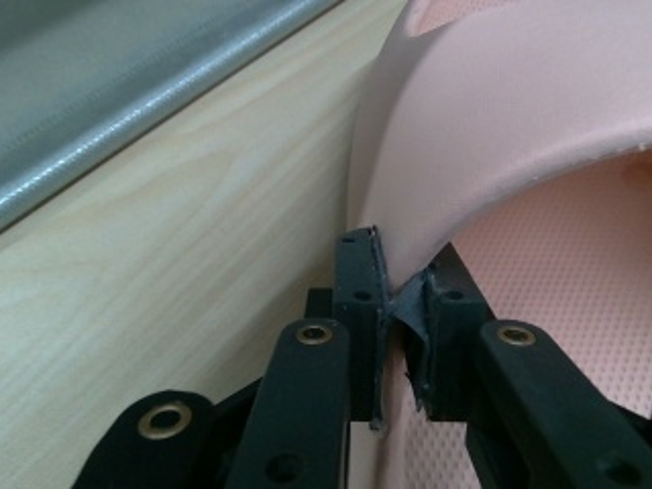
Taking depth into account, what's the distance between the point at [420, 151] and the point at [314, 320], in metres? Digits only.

0.043

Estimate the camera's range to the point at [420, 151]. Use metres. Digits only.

0.093

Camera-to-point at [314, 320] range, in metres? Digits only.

0.076

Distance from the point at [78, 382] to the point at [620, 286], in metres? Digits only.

0.182

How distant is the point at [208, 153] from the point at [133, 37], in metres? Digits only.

0.062

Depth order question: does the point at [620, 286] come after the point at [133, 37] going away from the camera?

nope

